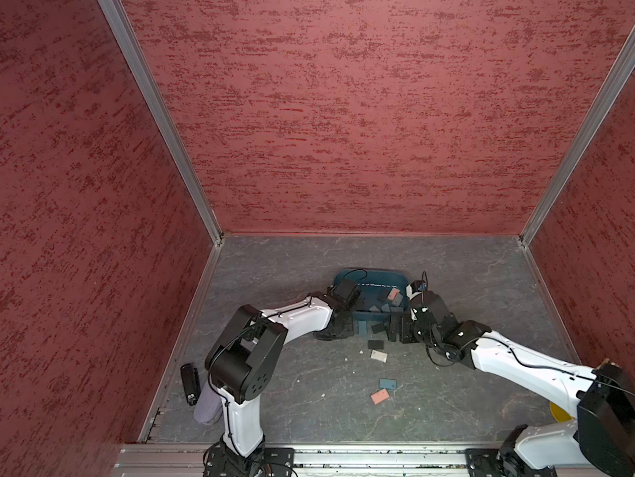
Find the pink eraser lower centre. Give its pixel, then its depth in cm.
(382, 395), 85.4 cm
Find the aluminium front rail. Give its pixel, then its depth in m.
(317, 468), 0.766 m
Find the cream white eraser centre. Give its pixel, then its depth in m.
(378, 354), 0.930 m
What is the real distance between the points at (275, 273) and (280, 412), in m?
0.462
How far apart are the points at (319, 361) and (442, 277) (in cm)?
50.3
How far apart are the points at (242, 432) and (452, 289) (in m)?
0.761
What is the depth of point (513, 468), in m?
0.653
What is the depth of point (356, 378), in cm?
89.0
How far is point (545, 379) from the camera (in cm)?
48.5
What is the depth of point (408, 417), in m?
0.831
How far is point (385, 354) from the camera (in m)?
0.926
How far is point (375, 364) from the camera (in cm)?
91.5
